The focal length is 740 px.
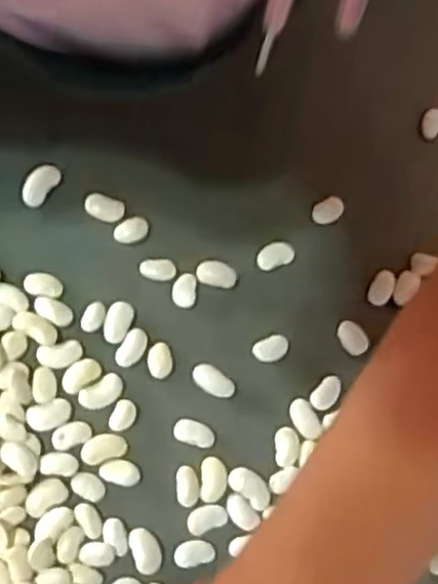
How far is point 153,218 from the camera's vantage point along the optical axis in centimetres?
41.6

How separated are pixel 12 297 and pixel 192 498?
0.455 feet

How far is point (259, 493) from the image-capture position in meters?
0.371

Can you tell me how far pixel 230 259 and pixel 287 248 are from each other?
3.2 cm

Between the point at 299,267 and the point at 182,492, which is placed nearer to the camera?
the point at 182,492

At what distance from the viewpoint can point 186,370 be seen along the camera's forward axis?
390 mm

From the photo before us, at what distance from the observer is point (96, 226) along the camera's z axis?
407 millimetres

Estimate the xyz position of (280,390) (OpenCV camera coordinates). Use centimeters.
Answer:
(3.3, 5.3, 39.3)

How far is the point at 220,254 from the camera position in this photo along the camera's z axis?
0.414m

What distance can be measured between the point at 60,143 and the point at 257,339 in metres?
0.152

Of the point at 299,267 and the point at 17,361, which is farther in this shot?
the point at 299,267

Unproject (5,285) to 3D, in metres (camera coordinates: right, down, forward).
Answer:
(-0.111, -0.003, 0.384)

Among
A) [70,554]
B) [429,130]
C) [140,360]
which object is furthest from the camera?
[429,130]

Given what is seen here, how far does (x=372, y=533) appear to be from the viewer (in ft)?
0.880

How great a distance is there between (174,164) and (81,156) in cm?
5.5

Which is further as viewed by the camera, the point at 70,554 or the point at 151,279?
the point at 151,279

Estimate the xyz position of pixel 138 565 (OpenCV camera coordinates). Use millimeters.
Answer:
(-39, 134, 350)

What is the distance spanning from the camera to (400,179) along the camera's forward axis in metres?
0.447

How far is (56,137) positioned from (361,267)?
0.598 feet

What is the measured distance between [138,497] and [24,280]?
0.127 meters

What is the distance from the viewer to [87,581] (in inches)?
13.62

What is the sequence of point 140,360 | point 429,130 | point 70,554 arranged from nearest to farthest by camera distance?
point 70,554, point 140,360, point 429,130

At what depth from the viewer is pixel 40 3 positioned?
0.877 ft
